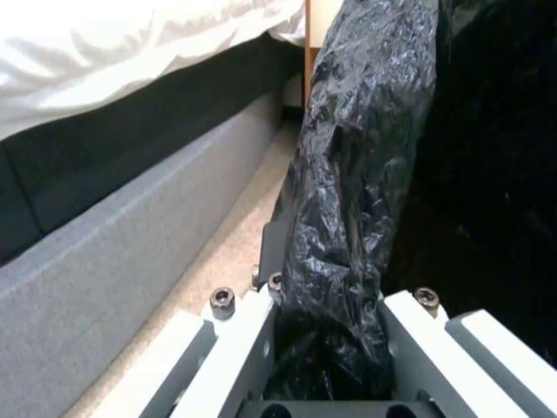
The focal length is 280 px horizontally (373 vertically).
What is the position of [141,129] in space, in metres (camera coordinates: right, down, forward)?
(-0.222, -0.097, 0.454)

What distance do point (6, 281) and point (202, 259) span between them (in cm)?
33.1

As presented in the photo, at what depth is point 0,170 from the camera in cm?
30.2

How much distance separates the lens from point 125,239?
44.2 cm

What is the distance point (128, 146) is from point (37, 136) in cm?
12.4

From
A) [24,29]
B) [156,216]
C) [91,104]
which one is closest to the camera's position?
[24,29]

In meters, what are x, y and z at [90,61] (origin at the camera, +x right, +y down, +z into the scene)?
(-0.219, -0.129, 0.326)

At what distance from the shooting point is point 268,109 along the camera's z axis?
93.3 cm

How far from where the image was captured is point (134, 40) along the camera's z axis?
1.205ft

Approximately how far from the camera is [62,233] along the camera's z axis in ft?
1.224

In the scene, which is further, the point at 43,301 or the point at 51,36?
the point at 43,301

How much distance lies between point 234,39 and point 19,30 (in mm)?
349

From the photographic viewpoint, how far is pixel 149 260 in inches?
19.33

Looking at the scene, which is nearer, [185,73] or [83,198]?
[83,198]

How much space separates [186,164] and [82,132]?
0.197m

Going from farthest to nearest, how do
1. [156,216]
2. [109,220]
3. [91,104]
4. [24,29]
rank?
[156,216], [109,220], [91,104], [24,29]

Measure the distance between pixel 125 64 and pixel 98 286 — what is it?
9.44 inches

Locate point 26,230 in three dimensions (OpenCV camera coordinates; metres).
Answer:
(-0.306, 0.018, 0.338)

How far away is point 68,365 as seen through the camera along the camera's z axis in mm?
390

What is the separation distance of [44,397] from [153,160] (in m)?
0.293

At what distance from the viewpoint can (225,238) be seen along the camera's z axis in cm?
67.3

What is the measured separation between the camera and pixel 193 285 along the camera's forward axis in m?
0.568

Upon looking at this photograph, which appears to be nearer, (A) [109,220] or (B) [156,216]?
(A) [109,220]
